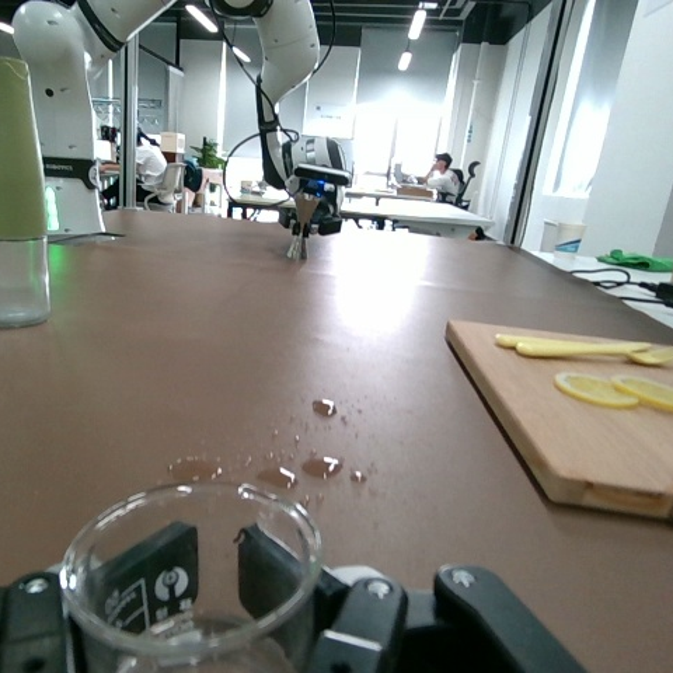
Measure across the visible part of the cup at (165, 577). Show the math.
Physical size ~ 5.1 cm
Endpoints: (60, 577), (317, 577)
Apparent size = 317 - 60 = 257 px
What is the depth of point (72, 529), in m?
0.25
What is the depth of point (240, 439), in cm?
34.3
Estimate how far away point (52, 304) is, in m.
0.60
